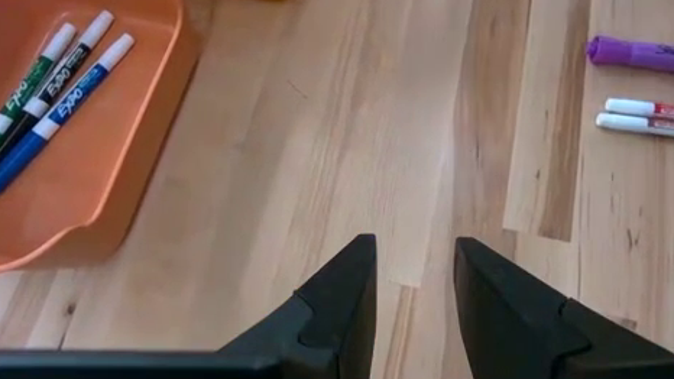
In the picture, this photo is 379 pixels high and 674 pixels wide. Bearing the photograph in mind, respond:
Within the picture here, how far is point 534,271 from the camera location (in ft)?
0.916

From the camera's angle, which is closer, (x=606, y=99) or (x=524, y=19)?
(x=606, y=99)

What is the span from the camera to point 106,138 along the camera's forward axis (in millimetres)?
328

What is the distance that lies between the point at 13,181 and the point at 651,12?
0.464 metres

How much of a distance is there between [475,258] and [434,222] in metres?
0.206

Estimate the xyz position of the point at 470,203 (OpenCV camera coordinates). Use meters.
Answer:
(0.087, 0.009, 0.296)

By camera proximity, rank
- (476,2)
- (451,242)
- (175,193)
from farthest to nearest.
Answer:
(476,2) > (175,193) > (451,242)

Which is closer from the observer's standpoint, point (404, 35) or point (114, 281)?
point (114, 281)

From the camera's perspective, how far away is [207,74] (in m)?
0.342

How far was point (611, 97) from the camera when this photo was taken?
30.9cm

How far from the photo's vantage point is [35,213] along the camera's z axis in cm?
31.6

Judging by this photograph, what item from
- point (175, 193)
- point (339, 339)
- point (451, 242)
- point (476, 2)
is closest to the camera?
point (339, 339)

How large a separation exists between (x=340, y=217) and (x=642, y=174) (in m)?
0.201

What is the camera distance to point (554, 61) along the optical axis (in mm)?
321

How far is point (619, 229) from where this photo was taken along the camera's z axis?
282mm

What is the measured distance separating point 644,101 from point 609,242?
102 millimetres

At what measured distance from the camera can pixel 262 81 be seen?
336 mm

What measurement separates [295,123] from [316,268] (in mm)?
100

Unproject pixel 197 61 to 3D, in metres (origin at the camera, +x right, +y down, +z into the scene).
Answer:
(-0.100, -0.092, 0.346)

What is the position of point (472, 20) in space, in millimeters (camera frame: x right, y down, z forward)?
(101, -125, 337)

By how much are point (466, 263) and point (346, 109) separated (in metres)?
0.243

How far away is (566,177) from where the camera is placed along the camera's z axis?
295 mm

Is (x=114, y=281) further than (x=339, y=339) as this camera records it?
Yes
